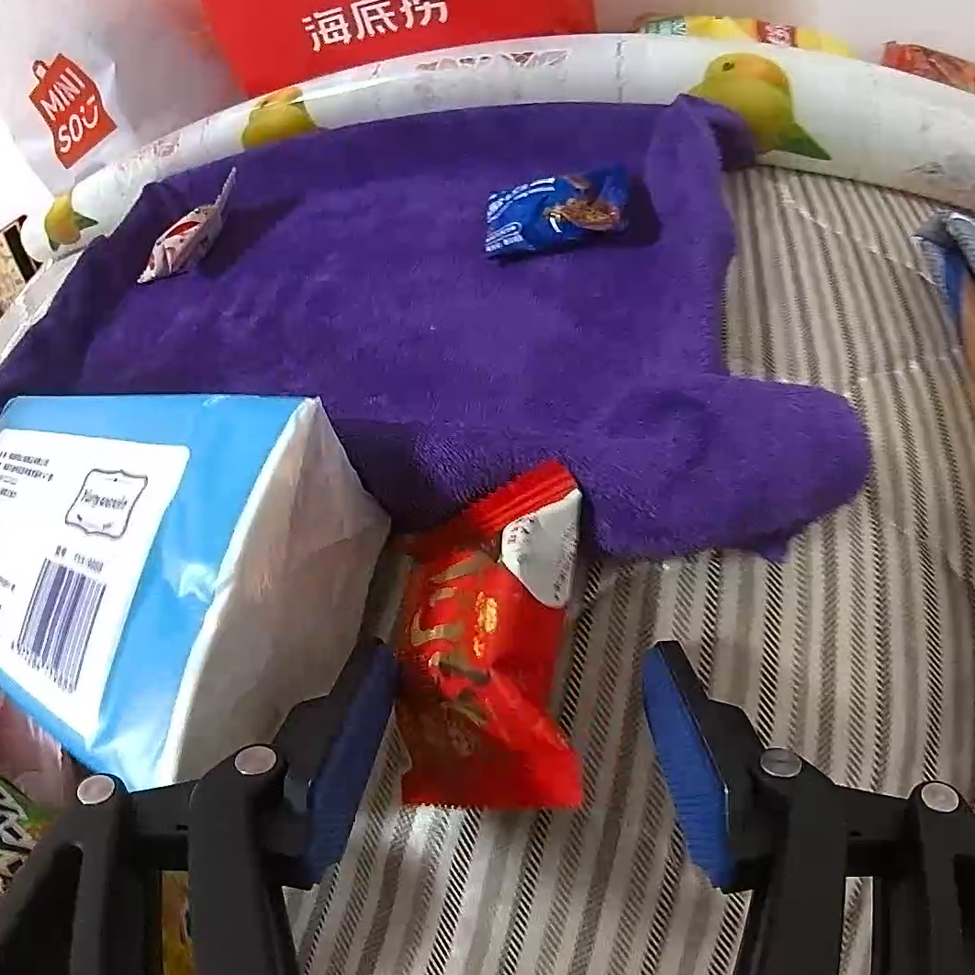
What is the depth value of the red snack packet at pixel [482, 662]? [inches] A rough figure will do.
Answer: 4 in
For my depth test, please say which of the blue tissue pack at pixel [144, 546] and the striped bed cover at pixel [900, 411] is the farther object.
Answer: the striped bed cover
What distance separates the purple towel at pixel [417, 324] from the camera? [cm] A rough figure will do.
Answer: 19 cm
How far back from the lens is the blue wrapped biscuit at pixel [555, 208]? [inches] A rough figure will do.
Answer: 8 in
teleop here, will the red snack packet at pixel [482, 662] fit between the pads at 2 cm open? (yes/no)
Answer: no
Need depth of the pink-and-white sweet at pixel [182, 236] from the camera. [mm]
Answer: 232 mm
